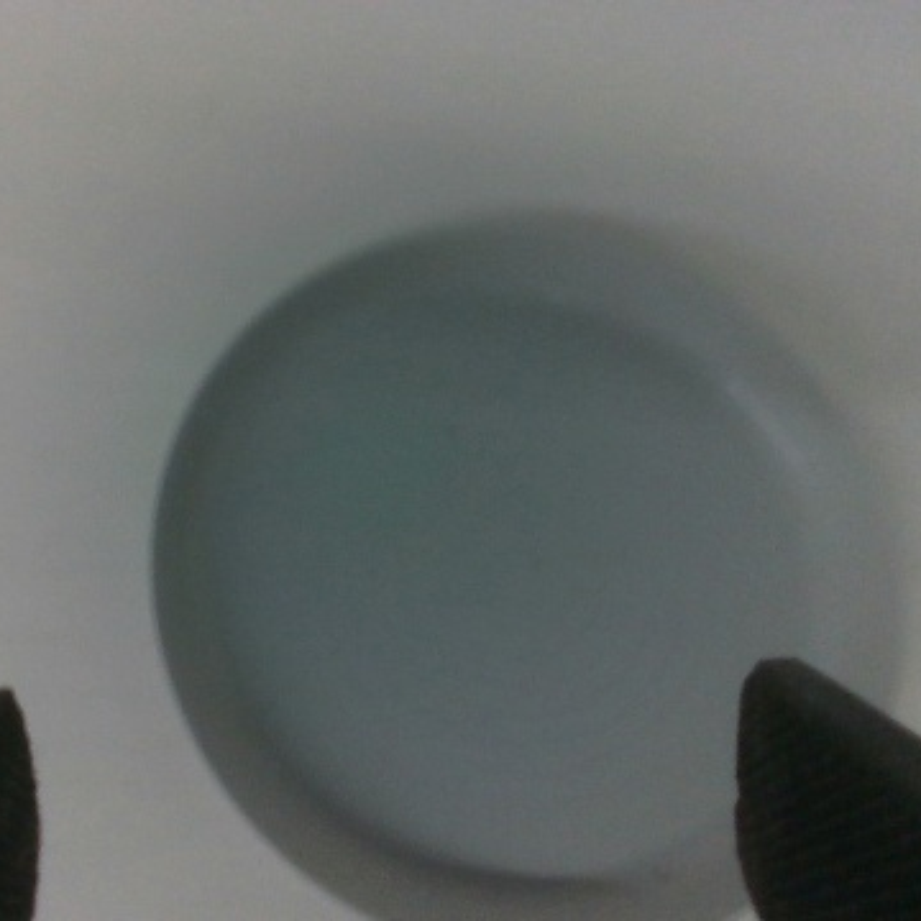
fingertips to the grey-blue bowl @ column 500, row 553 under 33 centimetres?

Yes

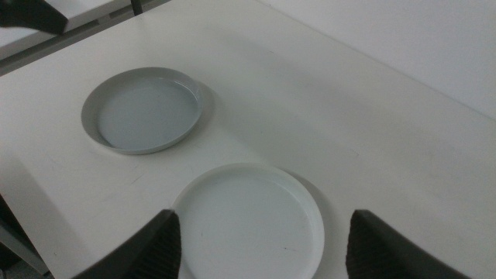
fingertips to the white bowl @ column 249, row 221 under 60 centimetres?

Yes

